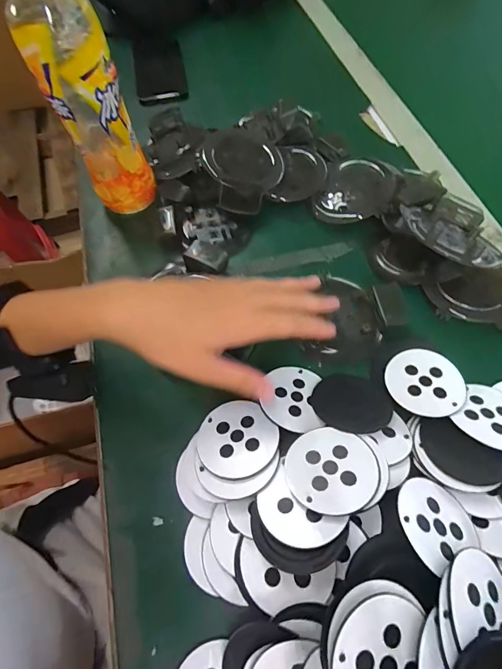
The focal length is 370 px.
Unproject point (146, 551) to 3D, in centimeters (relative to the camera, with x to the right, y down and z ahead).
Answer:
(-7.5, 15.7, 27.0)

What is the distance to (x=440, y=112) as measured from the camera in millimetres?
1329

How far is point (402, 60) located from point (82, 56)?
1.53 metres

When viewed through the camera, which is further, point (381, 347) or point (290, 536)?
point (381, 347)

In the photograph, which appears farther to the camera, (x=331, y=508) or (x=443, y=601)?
(x=331, y=508)

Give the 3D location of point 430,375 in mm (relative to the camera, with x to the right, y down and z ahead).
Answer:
(151, 34, 302)

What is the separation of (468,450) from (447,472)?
23 mm

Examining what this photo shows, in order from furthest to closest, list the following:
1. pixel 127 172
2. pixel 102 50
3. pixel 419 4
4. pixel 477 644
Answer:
1. pixel 419 4
2. pixel 127 172
3. pixel 102 50
4. pixel 477 644

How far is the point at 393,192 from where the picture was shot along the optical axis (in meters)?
0.37

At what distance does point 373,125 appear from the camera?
488 mm

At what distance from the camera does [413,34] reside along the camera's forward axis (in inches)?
48.41

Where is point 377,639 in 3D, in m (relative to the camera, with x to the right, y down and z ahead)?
(0.065, 0.157, 0.189)

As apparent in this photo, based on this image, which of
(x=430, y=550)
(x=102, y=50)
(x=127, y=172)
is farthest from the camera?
(x=127, y=172)

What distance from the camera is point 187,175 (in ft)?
1.30

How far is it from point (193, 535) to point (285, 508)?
0.245 ft

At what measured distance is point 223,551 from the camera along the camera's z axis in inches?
10.14

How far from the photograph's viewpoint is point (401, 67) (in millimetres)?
1394

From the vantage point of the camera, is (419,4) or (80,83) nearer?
(80,83)

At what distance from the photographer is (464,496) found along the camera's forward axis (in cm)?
25.9

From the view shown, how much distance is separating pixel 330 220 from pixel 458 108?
1289 millimetres

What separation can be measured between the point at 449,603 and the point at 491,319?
23.1cm

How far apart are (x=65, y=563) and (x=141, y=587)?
128mm

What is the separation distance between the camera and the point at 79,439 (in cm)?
56.1
